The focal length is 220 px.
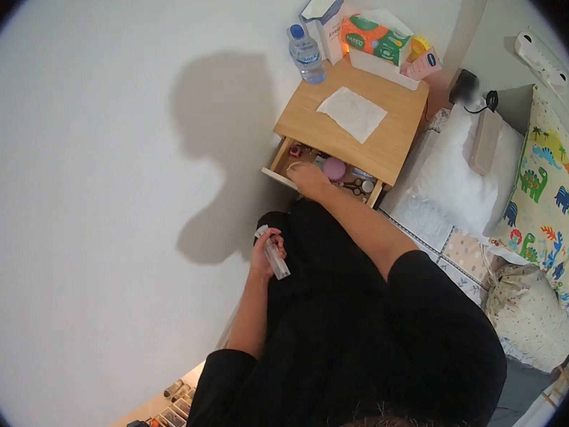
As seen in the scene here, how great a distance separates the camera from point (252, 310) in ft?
1.56

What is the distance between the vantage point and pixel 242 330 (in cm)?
43.0

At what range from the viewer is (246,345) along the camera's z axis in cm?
40.3

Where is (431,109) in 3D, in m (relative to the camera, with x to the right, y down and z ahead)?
(0.564, -0.404, 0.624)

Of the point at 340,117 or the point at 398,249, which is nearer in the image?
the point at 398,249

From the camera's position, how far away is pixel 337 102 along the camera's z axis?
58.5 centimetres

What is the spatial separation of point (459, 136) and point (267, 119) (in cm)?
54.5

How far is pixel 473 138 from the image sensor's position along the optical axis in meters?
0.37

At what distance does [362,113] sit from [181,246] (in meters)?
0.64

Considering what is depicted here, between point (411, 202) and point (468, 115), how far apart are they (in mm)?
309

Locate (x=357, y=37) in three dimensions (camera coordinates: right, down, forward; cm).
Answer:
(20.5, -49.3, 43.3)

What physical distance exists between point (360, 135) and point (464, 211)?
0.35m

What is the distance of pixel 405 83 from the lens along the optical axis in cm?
50.2

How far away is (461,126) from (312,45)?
0.44m

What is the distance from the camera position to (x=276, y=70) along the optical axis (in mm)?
492

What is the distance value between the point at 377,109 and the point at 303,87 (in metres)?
0.24

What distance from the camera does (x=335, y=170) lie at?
0.66 meters

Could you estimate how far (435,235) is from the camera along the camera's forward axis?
1.653 ft

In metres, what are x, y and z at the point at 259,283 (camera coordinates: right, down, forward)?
(-0.065, 0.179, 0.541)
